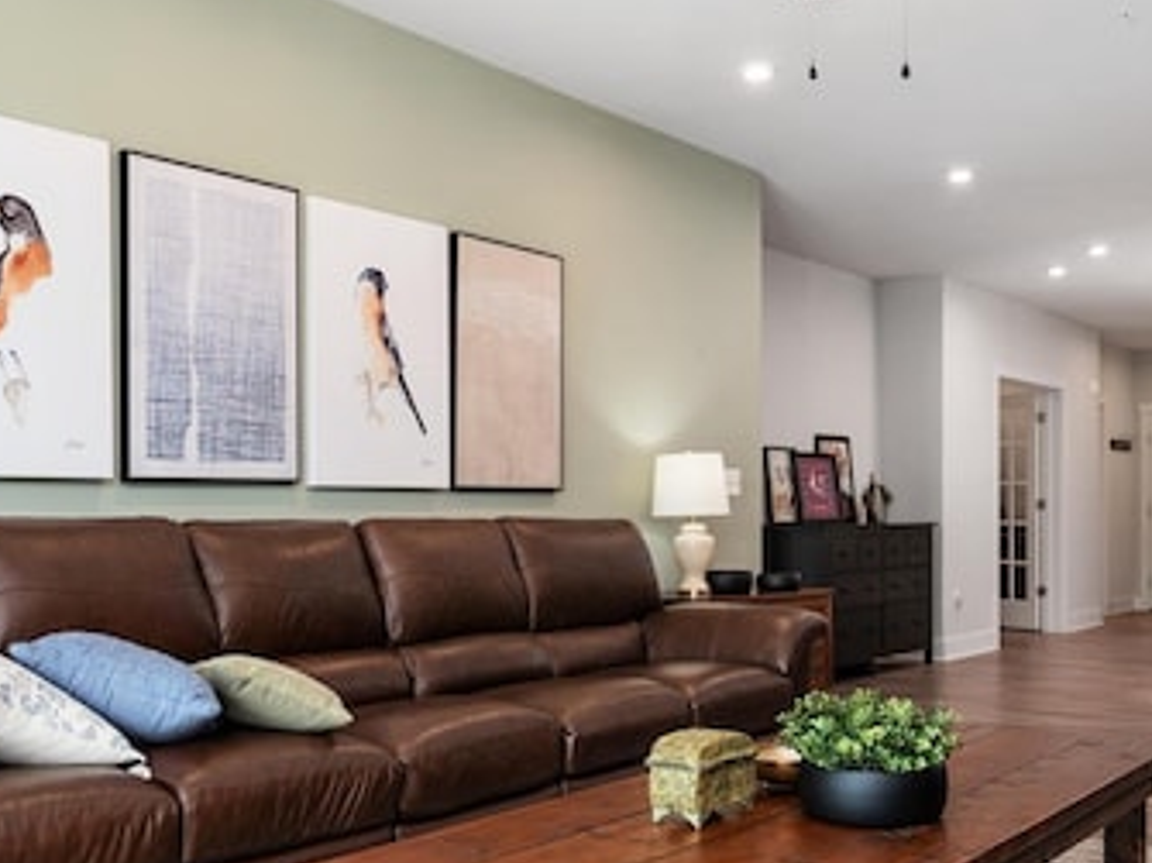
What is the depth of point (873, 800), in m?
2.49
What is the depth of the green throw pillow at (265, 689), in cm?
310.5
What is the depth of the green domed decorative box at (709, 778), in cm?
253.7
